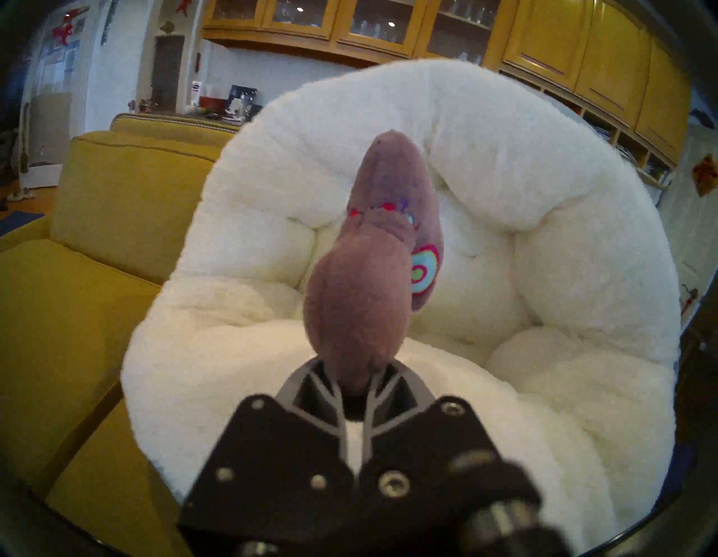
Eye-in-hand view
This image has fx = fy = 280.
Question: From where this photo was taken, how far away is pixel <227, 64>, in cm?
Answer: roughly 166.5 cm

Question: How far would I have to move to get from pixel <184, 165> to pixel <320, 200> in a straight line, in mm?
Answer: roughly 357 mm

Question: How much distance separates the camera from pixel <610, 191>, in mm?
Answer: roughly 160 mm

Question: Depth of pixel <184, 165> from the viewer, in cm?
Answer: roughly 50.7 cm

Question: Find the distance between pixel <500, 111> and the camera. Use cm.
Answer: roughly 18.8 cm

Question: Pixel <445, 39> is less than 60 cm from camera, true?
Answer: no

